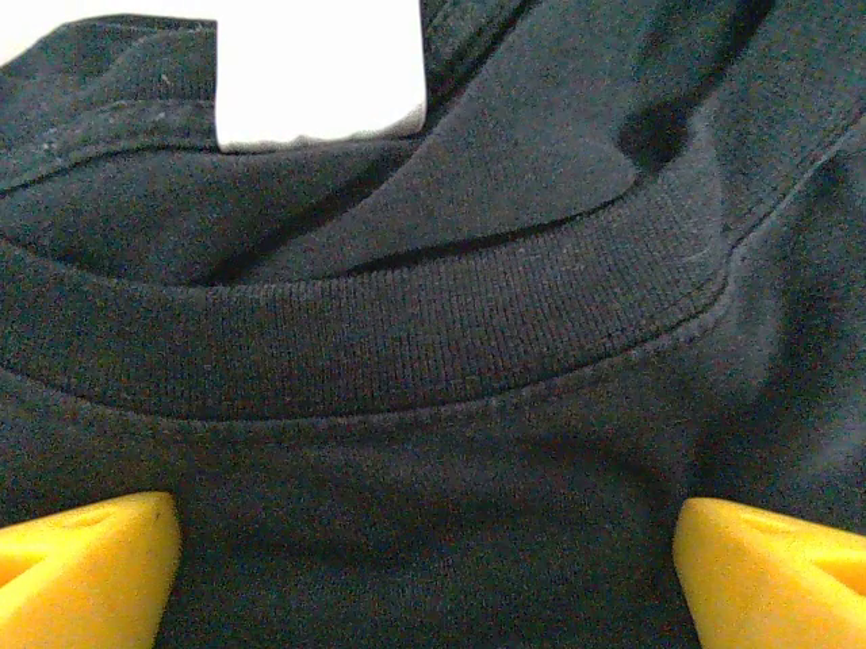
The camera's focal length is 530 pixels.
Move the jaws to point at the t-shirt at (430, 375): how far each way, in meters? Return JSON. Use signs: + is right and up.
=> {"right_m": 0.000, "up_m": 0.021}
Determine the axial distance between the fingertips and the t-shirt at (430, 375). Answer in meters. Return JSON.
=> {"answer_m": 0.016}
